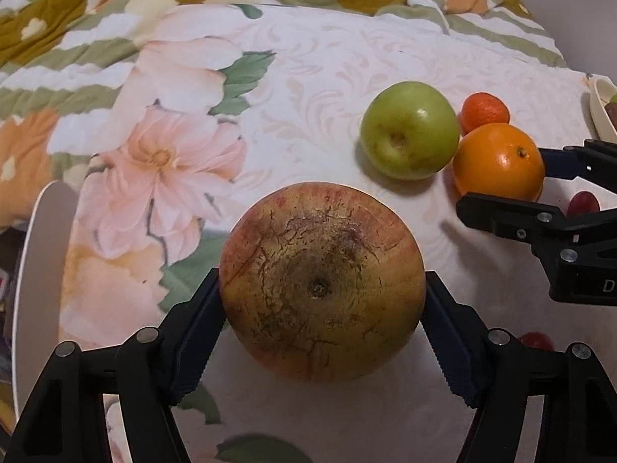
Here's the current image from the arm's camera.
Sliding the camera sideways to get the green apple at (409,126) out of the shot quickest, which way should it move, right or left?
left

Suppose a toy car drives from the green apple straight to the photo's left side. Does it have to cross the middle of the photo?
yes

